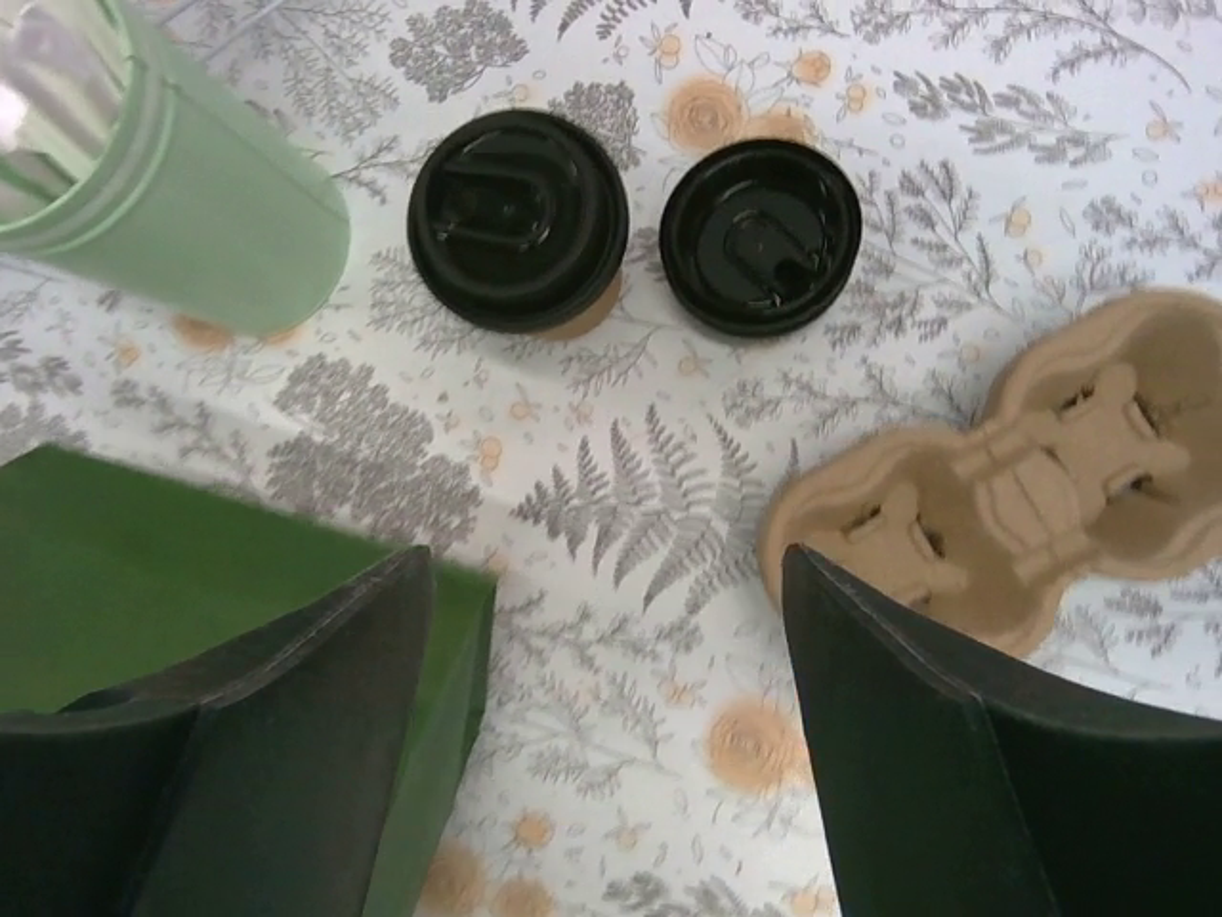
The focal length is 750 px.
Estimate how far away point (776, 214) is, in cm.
35.4
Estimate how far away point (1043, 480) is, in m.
0.297
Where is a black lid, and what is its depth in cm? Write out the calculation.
Location: (760, 224)
Edge pixels: (735, 335), (783, 142)
Span in the image = sqrt((783 - 735)**2 + (335 - 142)**2) = 199 px
Actual span ~ 9.0 cm
Depth = focal length * actual span / span in the image = 750 * 9.0 / 199 = 33.9 cm
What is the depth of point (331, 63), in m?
0.408
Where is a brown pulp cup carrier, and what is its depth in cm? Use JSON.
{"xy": [1089, 472], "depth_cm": 33.2}
